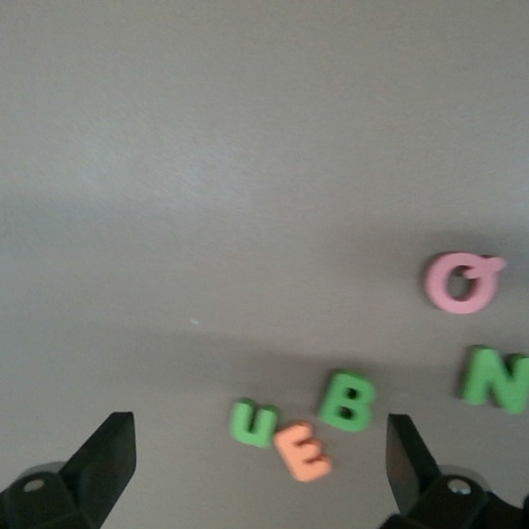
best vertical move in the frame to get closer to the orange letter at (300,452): down
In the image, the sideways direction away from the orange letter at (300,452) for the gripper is left.
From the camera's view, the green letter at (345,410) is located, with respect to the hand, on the right.
